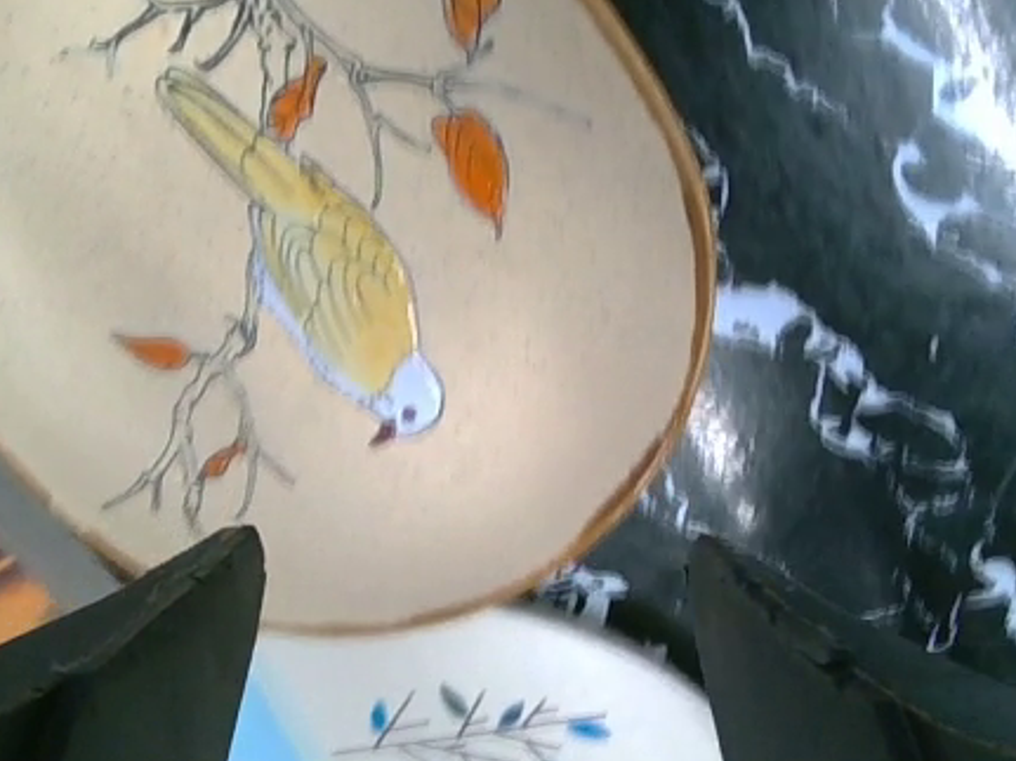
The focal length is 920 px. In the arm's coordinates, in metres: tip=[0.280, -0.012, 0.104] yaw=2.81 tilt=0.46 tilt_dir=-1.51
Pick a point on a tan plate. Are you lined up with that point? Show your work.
Tan plate: pixel (333, 88)
Where the gripper would land: (541, 371)
Gap right in the picture ≈ -0.050 m
Gap up in the picture ≈ 0.062 m
Picture right, in the arm's axes = (cos(yaw), sin(yaw)) = (cos(2.81), sin(2.81)) = (-0.946, 0.326)
Picture up, in the arm's axes = (-sin(yaw), cos(yaw)) = (-0.326, -0.946)
Move = gap right * picture right + gap up * picture up = -0.050 * (-0.946, 0.326) + 0.062 * (-0.326, -0.946) = (0.027, -0.075) m
New position = tip + move = (0.280, -0.012) + (0.027, -0.075) = (0.307, -0.087) m
Length of the move = sqrt(0.027^2 + (-0.075)^2) = 0.080 m
Lined up (within 0.02 m)? 0.080 >= 0.02, so no
